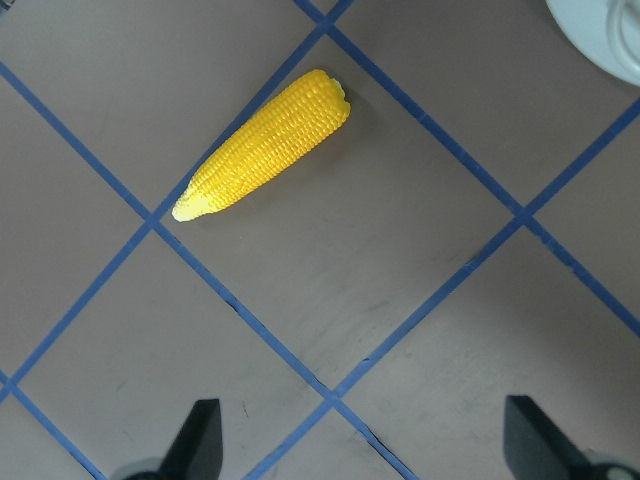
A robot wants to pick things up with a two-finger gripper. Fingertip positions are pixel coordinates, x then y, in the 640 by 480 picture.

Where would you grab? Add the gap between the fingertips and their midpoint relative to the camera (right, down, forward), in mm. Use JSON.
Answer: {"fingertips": [[235, 125], [282, 188]], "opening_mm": 68, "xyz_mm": [-57, -72, 403]}

